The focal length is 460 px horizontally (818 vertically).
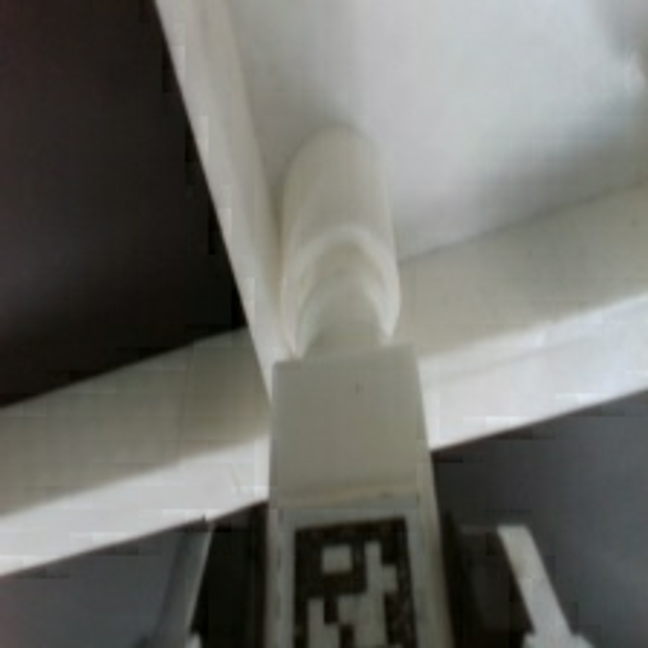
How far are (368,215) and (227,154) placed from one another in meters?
0.04

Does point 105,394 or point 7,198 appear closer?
point 7,198

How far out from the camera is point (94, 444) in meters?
0.17

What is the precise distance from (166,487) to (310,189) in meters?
0.08

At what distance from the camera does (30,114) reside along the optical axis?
0.13 metres

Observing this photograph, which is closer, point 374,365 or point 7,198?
point 374,365

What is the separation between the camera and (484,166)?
0.14 meters

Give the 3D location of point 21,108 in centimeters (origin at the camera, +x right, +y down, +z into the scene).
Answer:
(-8.8, -3.4, 13.1)

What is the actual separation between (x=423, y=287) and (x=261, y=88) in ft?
0.21

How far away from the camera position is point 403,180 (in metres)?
0.14

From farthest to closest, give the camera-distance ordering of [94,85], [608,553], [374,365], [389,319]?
[608,553] → [94,85] → [389,319] → [374,365]

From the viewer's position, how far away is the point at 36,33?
122 mm

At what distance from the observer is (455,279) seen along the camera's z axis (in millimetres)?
149

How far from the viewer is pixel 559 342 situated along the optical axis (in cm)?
13.9

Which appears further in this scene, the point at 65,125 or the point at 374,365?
the point at 65,125

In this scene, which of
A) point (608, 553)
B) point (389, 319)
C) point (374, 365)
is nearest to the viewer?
point (374, 365)

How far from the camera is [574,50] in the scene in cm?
12.8

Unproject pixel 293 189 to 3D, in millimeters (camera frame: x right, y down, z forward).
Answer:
(-10, -21, 134)

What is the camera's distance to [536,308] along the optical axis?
13.7 cm

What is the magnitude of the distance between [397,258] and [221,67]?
0.07 metres

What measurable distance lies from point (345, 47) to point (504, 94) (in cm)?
4.7

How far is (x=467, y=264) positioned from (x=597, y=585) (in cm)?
19.4

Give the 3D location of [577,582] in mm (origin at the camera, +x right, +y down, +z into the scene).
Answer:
(145, 87, 268)
